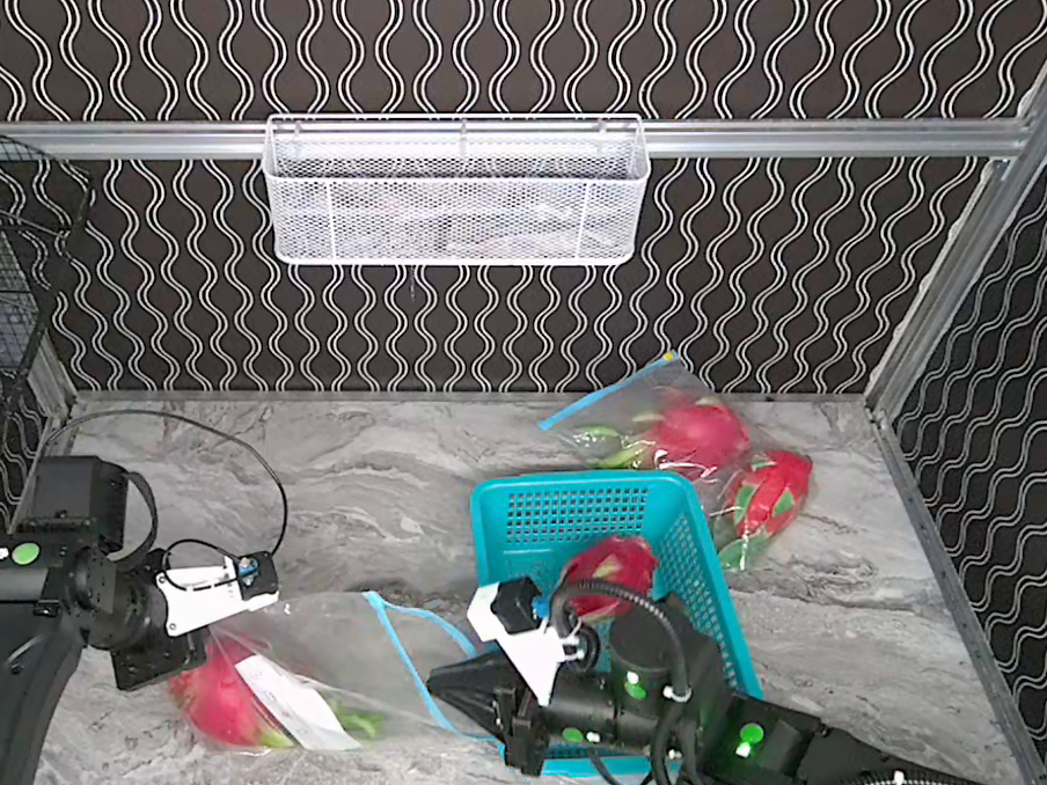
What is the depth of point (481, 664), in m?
0.680
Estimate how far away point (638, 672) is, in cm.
55.7
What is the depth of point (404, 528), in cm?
109.3
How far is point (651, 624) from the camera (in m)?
0.511
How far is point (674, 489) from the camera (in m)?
1.000
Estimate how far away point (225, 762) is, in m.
0.899
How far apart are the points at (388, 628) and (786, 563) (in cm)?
61.7
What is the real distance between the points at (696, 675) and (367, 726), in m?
0.402
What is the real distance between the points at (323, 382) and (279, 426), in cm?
10.7
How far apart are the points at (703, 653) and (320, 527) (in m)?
0.621
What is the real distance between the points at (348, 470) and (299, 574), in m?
0.172
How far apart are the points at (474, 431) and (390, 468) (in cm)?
13.6
